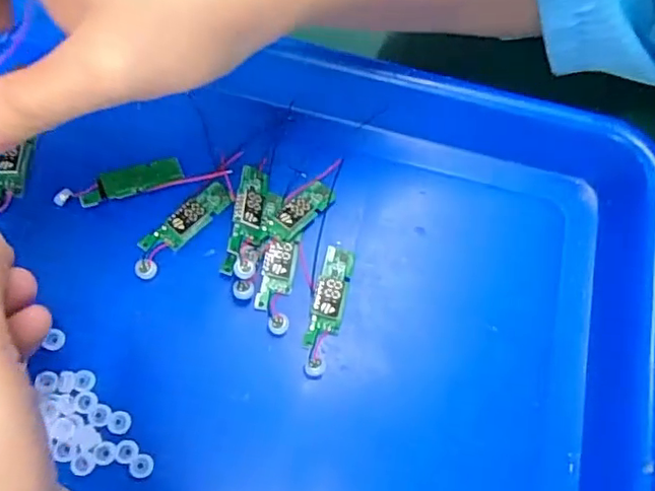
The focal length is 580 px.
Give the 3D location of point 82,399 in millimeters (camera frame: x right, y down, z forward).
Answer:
(-89, 56, 213)

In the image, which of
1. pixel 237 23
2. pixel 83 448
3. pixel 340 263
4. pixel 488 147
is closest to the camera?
pixel 237 23

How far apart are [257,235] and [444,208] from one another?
0.084m

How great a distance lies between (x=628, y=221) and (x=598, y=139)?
0.126ft

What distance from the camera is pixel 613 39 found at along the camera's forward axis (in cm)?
24.0

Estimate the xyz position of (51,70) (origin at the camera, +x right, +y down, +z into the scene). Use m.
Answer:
(-0.080, -0.051, 0.170)

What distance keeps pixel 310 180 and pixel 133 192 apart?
0.245ft

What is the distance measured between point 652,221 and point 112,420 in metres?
0.230

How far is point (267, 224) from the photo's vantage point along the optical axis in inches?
9.44

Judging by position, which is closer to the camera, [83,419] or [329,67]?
[83,419]

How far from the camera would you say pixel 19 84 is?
0.173 metres

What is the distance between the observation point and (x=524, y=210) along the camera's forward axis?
25.8 cm

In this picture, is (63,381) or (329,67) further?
(329,67)

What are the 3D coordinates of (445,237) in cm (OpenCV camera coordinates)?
(5.1, -0.3, 25.2)

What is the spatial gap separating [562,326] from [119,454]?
0.604 ft

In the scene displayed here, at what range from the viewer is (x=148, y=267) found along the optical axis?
9.11 inches

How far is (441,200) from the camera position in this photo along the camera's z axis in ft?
0.847

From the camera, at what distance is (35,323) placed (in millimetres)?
179

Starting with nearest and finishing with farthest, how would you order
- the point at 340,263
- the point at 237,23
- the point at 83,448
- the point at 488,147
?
the point at 237,23
the point at 83,448
the point at 340,263
the point at 488,147

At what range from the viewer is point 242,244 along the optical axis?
22.8 centimetres

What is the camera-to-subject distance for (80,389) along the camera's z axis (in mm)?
214

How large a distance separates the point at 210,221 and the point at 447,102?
11.5 centimetres
